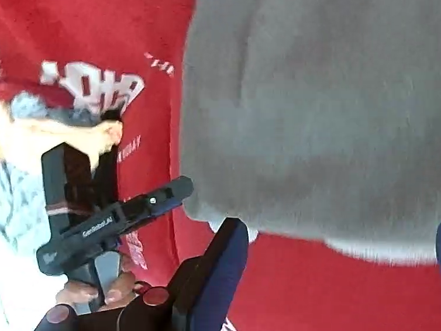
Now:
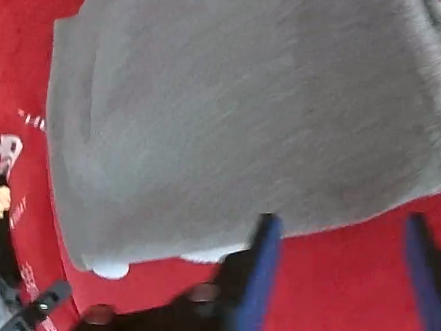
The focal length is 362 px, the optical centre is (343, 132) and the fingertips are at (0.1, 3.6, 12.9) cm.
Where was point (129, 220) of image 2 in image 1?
[273, 186]
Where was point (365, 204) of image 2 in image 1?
out of view
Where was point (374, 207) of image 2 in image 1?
out of view
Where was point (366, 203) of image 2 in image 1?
out of view
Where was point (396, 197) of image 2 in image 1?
out of view
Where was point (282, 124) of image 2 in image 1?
out of view
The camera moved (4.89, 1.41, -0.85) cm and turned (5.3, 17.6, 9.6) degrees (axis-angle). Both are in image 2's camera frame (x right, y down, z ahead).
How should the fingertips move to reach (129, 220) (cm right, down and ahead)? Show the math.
Same point in image 1: (273, 186)
Lens distortion: too large to triangulate
Depth by eye: about 24.3 cm
Right of the camera: about -16.9 cm
Down from the camera: about 6.9 cm
Offset = (right, down, depth) - fingertips = (-16.9, 6.9, 24.3) - (0.1, 3.6, 12.9) = (-17.0, 3.3, 11.4) cm
Between the fingers? no
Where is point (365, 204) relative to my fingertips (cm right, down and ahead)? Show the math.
Same point in image 1: out of view, so can't triangulate
Depth by eye: about 15.4 cm
Right of the camera = (x - centre x) * depth / focal length = (365 - 343) * 15.4 / 362 = 0.9 cm
Down from the camera = (y - centre y) * depth / focal length = (204 - 132) * 15.4 / 362 = 3.1 cm
Offset = (right, down, depth) - fingertips = (0.9, 3.1, 15.4) - (0.1, 3.6, 12.9) = (0.8, -0.5, 2.5) cm
Between the fingers? no
